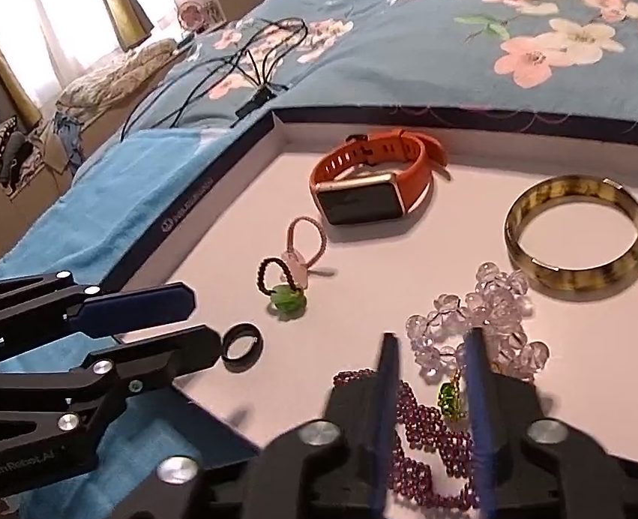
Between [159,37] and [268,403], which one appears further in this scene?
[159,37]

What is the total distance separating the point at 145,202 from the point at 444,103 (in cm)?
28.5

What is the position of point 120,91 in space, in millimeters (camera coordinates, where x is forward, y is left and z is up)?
(1977, 998, 769)

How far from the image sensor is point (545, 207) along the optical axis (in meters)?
0.189

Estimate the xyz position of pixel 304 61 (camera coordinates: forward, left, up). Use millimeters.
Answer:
(788, 40, 357)

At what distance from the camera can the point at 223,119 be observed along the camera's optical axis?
720 mm

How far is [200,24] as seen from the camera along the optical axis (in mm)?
2316

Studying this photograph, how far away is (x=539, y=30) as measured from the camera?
0.413m

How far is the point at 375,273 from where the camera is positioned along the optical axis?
209mm

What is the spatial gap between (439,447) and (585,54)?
1.352 feet

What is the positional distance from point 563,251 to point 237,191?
0.701 ft

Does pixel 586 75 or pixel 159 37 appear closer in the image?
pixel 586 75

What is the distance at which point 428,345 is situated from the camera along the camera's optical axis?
0.169 m

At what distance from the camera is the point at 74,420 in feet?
0.406

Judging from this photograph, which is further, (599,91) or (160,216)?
(599,91)

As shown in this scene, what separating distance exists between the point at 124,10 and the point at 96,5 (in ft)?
0.632

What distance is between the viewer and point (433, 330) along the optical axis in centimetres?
17.1

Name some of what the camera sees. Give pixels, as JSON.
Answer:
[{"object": "purple bracelet", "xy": [426, 434]}]
